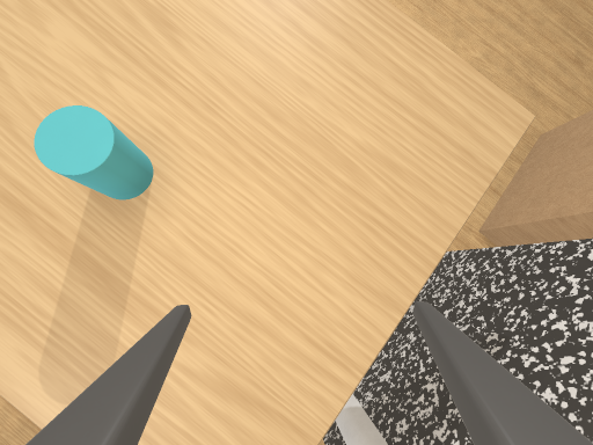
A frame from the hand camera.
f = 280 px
A straight line from the cylinder located at x=93, y=152 to point x=298, y=75 would be 20.6 centimeters long.
Taking depth into account, point x=199, y=385 and point x=459, y=432 are 37.5 centimeters apart.
When point x=581, y=420 and the cylinder located at x=93, y=152 are compared by camera distance, the farther is point x=581, y=420.
Point x=282, y=79 appears at a camera distance of 29.8 centimeters.
